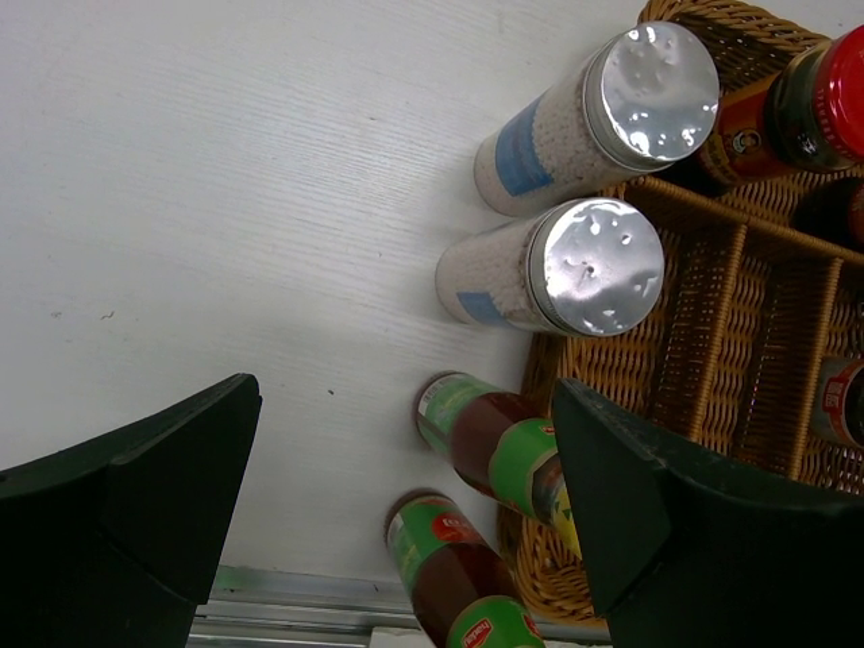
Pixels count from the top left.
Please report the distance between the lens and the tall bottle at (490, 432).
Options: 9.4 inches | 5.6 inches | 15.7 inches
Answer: 9.4 inches
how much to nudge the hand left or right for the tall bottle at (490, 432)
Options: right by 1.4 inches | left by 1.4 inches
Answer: right by 1.4 inches
